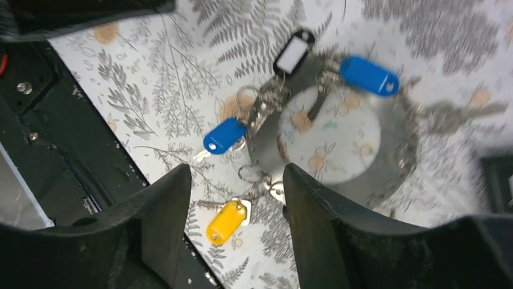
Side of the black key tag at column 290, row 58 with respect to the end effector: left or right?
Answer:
right
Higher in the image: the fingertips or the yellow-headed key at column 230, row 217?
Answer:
the fingertips
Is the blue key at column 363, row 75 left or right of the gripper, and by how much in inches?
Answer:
right: 4.1 inches
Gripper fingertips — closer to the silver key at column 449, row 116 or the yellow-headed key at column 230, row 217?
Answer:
the yellow-headed key
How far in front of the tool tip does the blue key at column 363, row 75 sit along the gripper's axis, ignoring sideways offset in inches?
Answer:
4.1 inches
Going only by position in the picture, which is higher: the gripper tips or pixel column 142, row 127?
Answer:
pixel column 142, row 127
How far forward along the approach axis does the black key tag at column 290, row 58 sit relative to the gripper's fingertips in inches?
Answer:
5.1 inches
